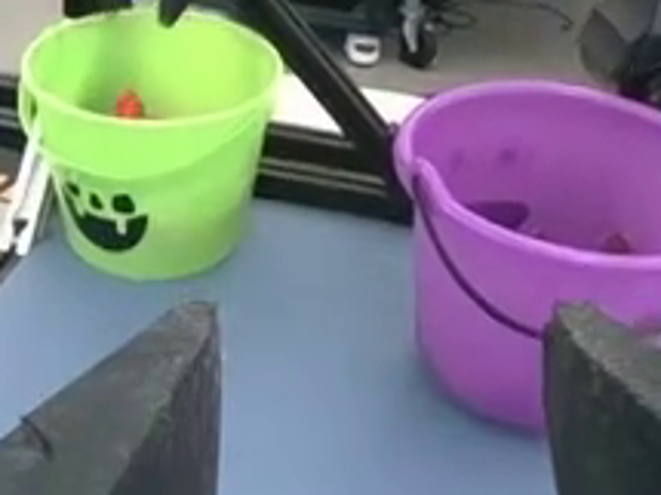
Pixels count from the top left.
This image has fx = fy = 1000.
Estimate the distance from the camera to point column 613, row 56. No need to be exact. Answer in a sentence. Point column 613, row 56 sits about 0.55 meters away.
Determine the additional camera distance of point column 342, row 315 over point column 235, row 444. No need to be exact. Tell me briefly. About 0.08 meters further away.
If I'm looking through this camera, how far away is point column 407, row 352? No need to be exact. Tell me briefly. Looks like 0.55 meters.
